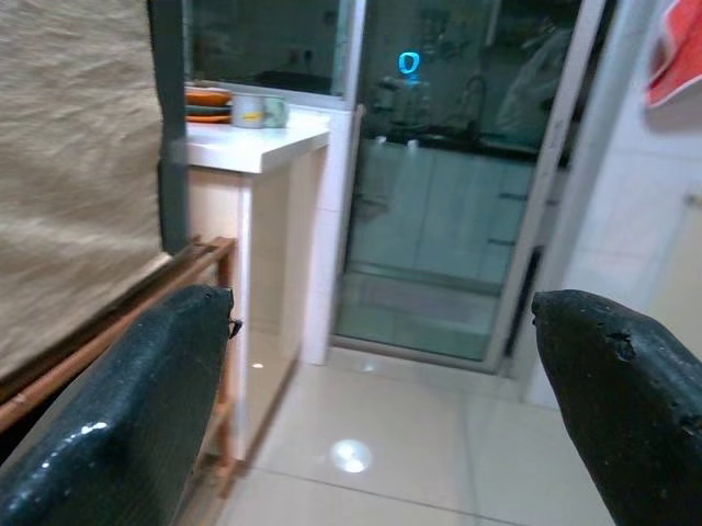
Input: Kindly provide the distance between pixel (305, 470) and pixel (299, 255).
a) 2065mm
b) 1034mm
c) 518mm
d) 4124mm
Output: c)
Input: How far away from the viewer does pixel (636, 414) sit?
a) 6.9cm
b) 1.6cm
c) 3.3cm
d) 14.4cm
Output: a)
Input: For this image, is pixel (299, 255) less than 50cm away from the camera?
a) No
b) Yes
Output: a)
